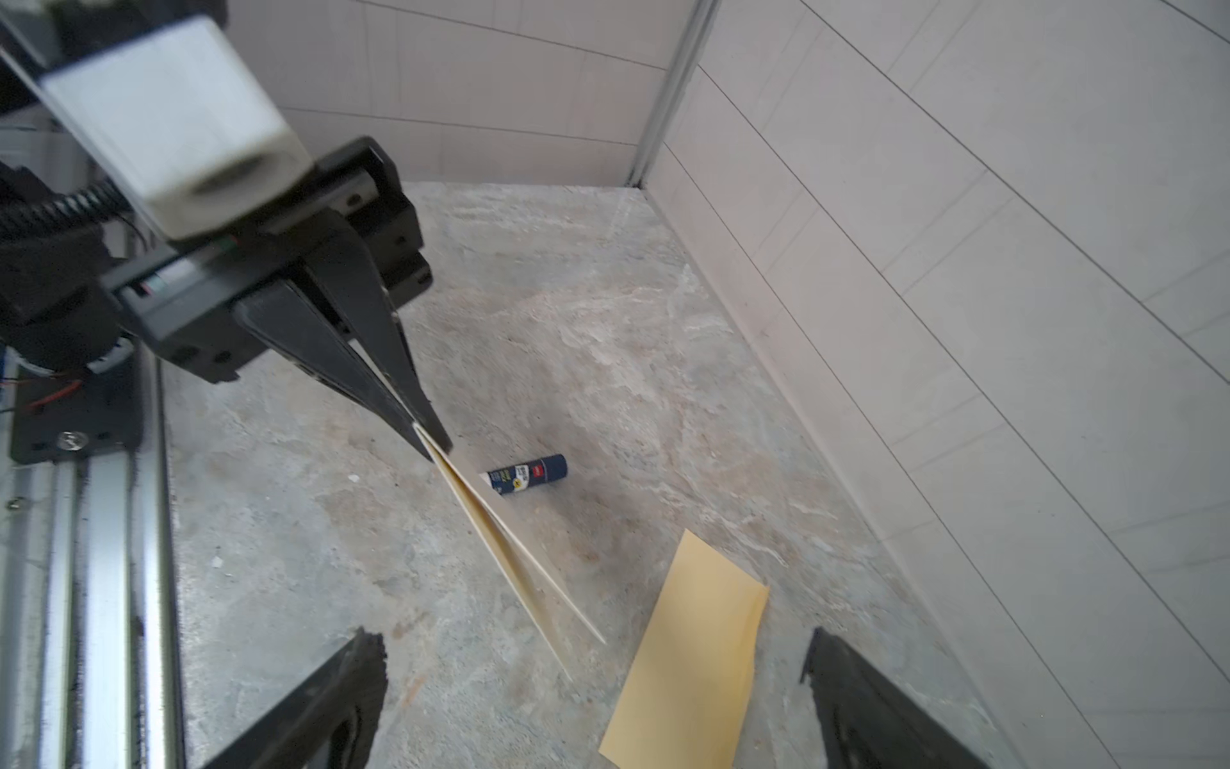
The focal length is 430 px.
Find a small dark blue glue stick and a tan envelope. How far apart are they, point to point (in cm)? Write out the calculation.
Small dark blue glue stick: pixel (526, 475), depth ≈ 43.8 cm
Tan envelope: pixel (699, 665), depth ≈ 42.5 cm
Gap across the image ≈ 24.4 cm
Depth gap = 43.8 - 42.5 = 1.3 cm
Total distance = √(gap across the image² + depth gap²) = √(24.4² + 1.3²) = 24.4 cm
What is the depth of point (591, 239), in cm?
70.5
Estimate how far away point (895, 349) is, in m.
0.551
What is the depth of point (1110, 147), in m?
0.380
